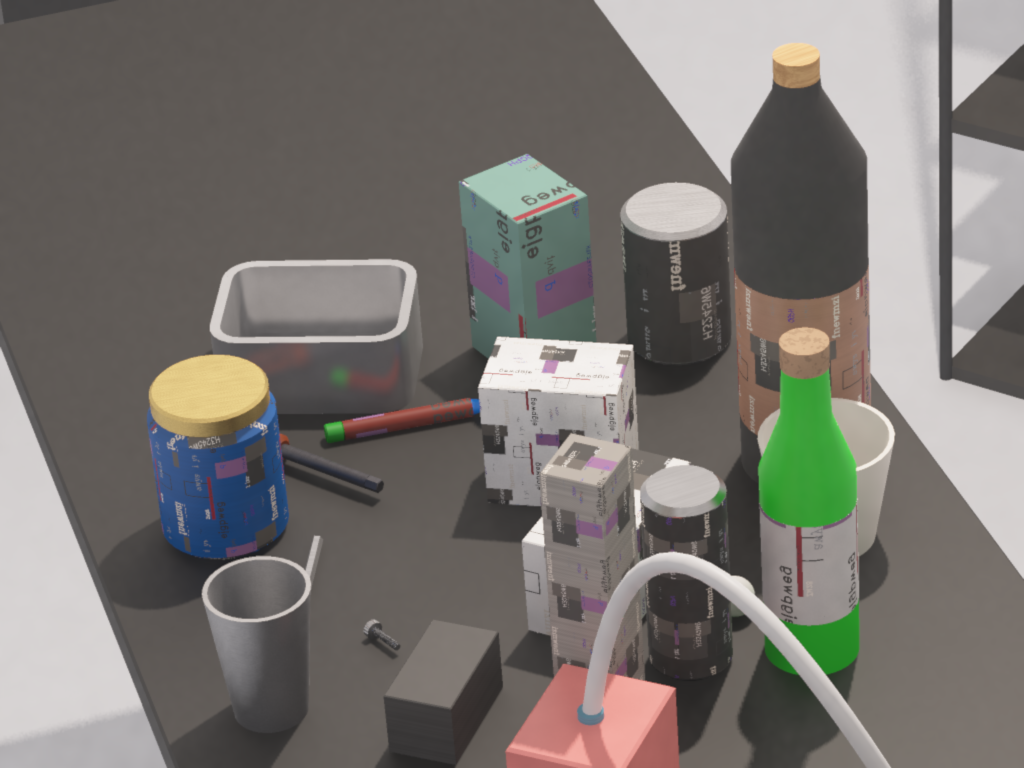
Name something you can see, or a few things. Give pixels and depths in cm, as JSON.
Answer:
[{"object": "can", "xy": [676, 273], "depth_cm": 267.8}]

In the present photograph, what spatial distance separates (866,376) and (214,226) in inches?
23.30

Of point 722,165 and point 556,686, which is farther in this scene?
point 722,165

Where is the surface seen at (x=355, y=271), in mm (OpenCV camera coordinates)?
(-111, -80, 2753)

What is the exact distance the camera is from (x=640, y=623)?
2.365 m

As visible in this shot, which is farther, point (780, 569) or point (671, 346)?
point (671, 346)

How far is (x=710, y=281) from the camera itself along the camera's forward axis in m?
2.691

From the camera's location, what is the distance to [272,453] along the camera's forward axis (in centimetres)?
254.4

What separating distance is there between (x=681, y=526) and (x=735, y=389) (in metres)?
0.352

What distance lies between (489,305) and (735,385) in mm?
181

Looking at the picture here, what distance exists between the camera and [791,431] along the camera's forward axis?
2343 mm

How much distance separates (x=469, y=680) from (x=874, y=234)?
2.202m

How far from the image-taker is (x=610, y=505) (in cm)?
228.1

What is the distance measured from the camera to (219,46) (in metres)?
3.155

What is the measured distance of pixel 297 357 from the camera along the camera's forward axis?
267.9 cm

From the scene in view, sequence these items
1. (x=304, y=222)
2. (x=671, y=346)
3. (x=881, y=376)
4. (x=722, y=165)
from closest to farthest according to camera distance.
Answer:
(x=671, y=346) → (x=304, y=222) → (x=881, y=376) → (x=722, y=165)

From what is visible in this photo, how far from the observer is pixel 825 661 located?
7.943 feet

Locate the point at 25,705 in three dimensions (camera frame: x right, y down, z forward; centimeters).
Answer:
(-48.5, 32.1, 386.9)
